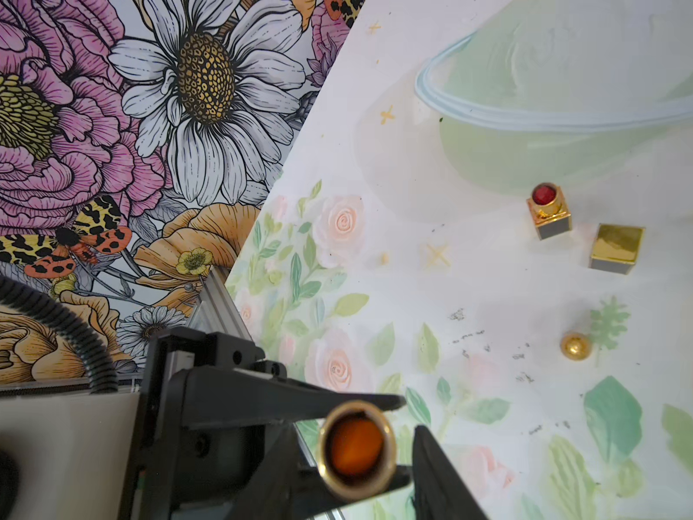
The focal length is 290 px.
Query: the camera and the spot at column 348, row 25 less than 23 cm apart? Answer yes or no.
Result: No
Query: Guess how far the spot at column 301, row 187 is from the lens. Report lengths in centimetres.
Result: The camera is 45.3 cm from the spot at column 301, row 187.
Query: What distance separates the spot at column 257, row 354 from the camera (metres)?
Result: Roughly 0.165 m.
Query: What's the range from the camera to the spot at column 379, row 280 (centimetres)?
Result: Its depth is about 33.7 cm.
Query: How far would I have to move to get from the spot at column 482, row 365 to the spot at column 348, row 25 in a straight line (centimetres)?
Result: That's roughly 52.4 cm.
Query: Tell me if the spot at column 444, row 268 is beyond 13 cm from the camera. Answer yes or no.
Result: Yes
